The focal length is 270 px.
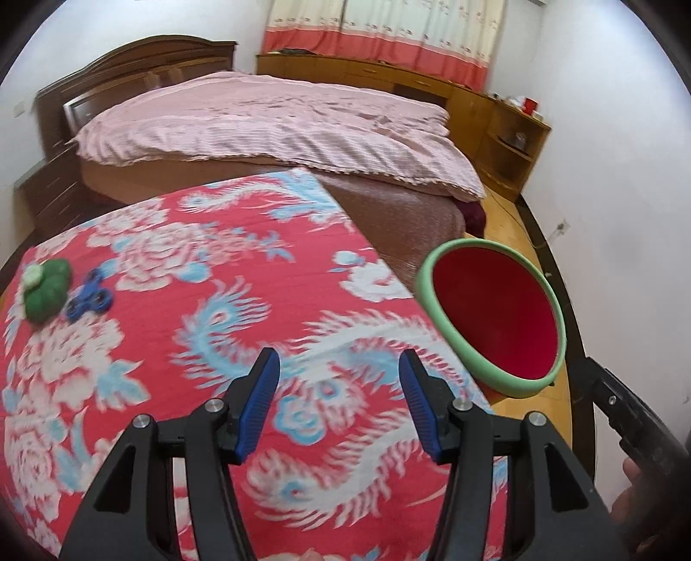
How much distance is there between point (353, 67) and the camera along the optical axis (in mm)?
2121

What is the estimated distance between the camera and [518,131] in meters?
1.701

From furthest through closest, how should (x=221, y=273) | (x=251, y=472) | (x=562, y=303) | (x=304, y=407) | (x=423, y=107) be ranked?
(x=423, y=107) > (x=562, y=303) > (x=221, y=273) > (x=304, y=407) > (x=251, y=472)

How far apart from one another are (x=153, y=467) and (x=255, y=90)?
6.037ft

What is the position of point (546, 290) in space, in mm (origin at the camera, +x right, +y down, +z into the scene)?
(320, 7, 327)

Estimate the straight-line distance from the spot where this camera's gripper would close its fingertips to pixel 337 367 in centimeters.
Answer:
7.1

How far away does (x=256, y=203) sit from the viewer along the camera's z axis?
1.078ft

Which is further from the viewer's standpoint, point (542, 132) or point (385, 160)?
point (542, 132)

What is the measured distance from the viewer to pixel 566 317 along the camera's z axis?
3.245ft

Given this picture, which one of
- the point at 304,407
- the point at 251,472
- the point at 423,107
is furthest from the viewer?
the point at 423,107

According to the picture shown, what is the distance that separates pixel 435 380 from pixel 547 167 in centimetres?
221.3

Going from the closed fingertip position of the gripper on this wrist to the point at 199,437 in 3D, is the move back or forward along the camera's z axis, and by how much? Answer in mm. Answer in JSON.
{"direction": "back", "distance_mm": 73}

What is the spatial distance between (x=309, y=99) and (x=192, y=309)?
1.359 metres

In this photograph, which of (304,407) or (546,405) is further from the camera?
(546,405)

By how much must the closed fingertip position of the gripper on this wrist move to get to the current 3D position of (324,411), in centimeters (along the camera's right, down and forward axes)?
(-1.3, 5.3, 4.1)

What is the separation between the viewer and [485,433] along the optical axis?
5.9cm

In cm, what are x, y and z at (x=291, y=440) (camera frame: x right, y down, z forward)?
(-3.4, 10.4, 15.4)

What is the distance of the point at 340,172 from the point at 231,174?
322 mm

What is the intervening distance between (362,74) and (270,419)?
3.079 meters

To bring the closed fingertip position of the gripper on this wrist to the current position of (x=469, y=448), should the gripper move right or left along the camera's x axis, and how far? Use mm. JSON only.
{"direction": "right", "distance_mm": 34}

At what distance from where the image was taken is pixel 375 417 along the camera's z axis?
0.172m

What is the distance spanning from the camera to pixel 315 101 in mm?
1116

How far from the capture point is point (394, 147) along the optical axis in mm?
631

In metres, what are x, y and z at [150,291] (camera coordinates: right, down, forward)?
(-0.189, 0.005, 0.212)

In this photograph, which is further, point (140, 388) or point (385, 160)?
point (385, 160)

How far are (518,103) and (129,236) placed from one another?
3.012 meters

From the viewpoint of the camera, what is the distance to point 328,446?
0.154 m
